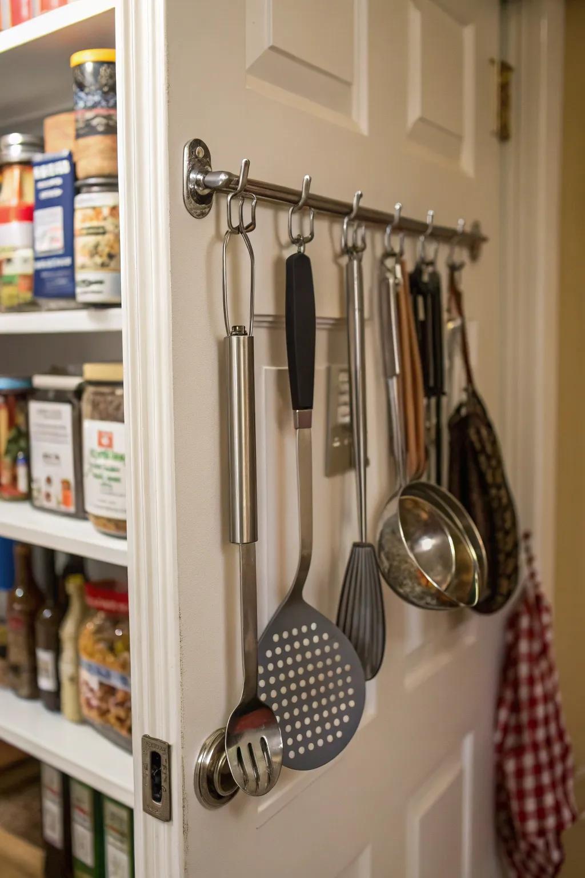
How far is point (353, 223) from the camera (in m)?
0.842
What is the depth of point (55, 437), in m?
0.939
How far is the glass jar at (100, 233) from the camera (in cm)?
78.7
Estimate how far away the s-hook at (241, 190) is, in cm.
68.0
